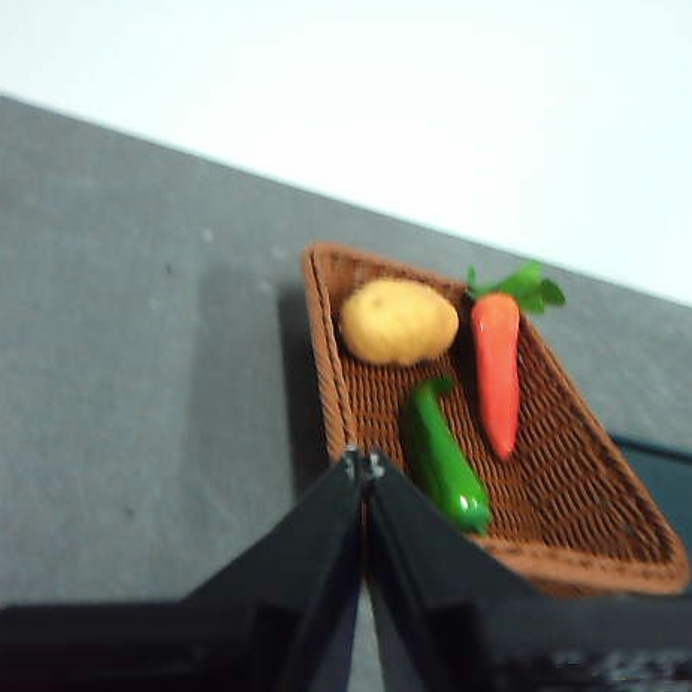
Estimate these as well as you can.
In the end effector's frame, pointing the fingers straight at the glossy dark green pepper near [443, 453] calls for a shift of 44 mm right and 124 mm down.
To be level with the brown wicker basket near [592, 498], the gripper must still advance 229 mm.
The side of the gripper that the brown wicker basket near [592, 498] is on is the right.
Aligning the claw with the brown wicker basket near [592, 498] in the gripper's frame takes 136 mm right and 161 mm down.
